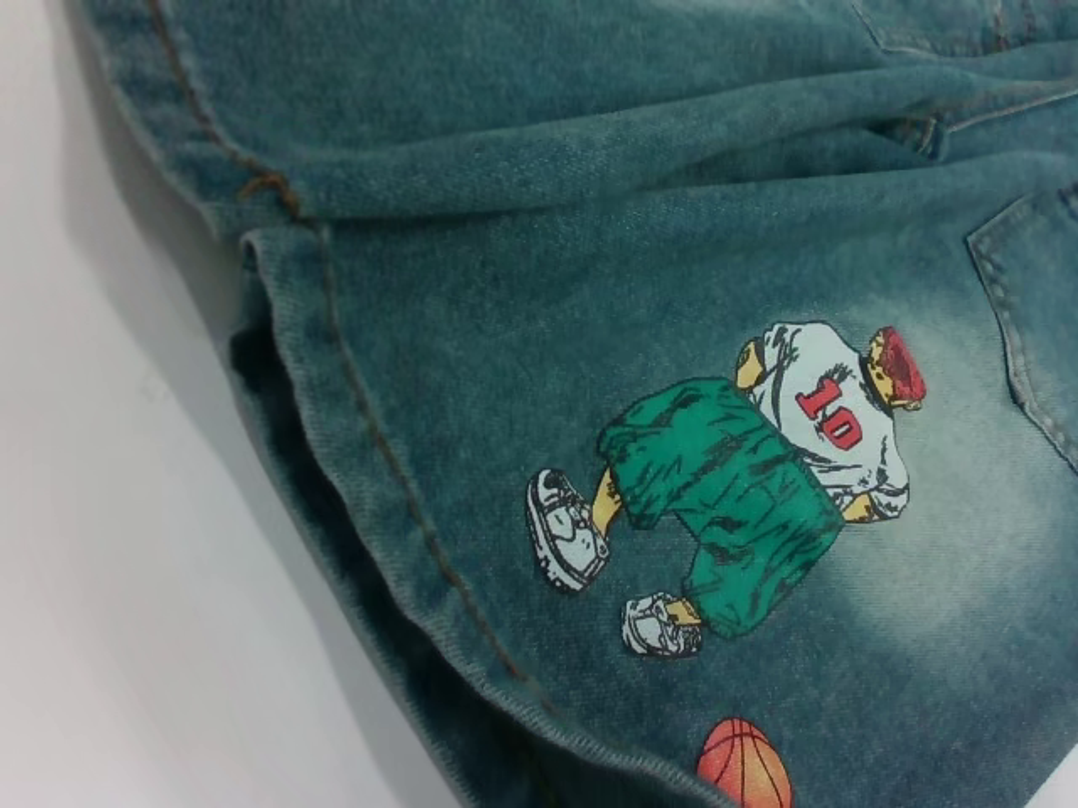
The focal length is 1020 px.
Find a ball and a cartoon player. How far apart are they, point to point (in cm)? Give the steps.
Ball: at (738, 758), depth ≈ 21.7 cm
Cartoon player: at (772, 458), depth ≈ 25.1 cm
Gap across the image ≈ 6.3 cm
Depth gap = 25.1 - 21.7 = 3.4 cm
Straight-line distance = √(gap across the image² + depth gap²) = √(6.3² + 3.4²) = 7.2 cm
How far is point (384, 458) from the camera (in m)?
0.186
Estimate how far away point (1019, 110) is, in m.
0.365
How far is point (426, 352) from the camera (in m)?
0.198
